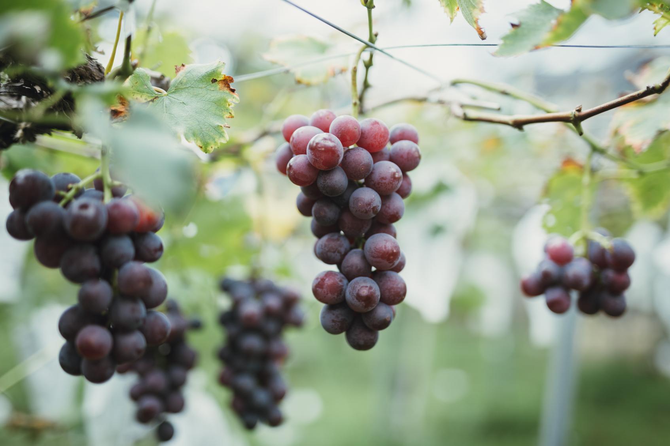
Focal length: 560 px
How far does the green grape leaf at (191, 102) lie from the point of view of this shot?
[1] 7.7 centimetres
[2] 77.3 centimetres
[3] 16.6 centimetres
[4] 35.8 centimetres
[4]

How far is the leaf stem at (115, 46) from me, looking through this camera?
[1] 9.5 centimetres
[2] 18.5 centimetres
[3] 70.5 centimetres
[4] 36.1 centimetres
[4]

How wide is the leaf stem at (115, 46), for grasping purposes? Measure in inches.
0.1 inches

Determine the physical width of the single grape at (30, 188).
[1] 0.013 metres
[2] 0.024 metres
[2]

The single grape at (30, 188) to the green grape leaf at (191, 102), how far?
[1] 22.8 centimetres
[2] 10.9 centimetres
[2]

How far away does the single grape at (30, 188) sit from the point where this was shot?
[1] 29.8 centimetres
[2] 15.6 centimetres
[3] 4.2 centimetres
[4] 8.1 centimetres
[1]

